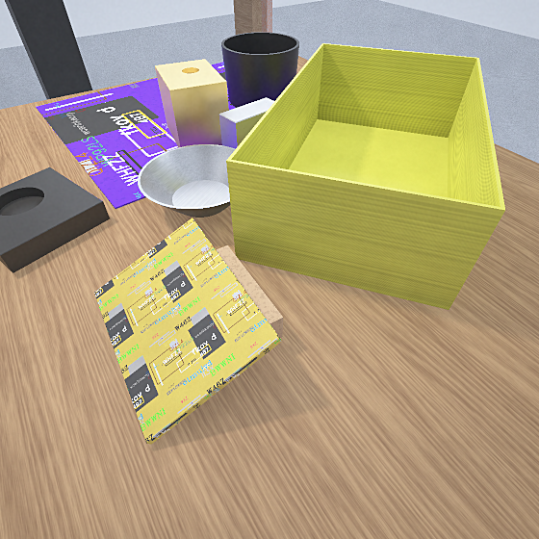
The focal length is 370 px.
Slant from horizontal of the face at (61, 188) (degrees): 0°
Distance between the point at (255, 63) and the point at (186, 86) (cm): 12.8 centimetres
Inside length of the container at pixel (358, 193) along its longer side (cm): 28.4 centimetres
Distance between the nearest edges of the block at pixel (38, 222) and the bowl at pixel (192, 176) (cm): 3.8 centimetres
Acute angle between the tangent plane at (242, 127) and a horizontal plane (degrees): 90°
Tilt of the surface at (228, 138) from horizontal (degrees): 90°
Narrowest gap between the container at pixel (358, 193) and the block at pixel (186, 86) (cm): 8.3 centimetres
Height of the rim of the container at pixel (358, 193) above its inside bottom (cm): 9.1 centimetres
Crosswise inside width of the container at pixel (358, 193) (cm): 17.0 centimetres
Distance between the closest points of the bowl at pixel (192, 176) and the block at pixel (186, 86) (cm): 4.6 centimetres
